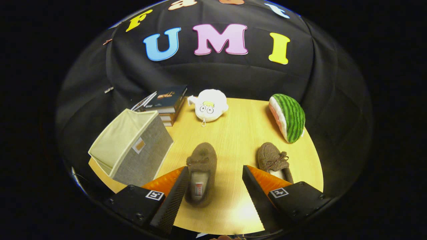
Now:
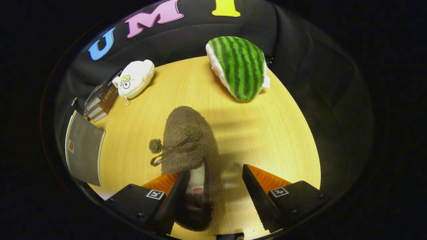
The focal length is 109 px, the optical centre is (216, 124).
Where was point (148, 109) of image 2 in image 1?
[229, 136]
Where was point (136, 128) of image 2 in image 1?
[220, 147]
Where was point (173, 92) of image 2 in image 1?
[247, 128]
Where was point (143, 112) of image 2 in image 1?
[224, 137]
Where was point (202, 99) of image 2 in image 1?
[269, 138]
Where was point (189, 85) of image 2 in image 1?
[257, 126]
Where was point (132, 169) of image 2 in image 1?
[219, 177]
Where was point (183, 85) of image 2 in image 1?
[252, 124]
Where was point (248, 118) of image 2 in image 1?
[293, 152]
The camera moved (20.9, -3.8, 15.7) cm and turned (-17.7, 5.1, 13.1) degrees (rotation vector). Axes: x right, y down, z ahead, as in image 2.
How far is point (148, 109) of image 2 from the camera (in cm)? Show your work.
Same point in image 1: (229, 136)
Lens distortion: too large to triangulate
Depth by eye ≈ 27.8 cm
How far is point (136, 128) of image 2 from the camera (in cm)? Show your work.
Same point in image 1: (220, 147)
Lens distortion: too large to triangulate
Depth by eye ≈ 24.7 cm
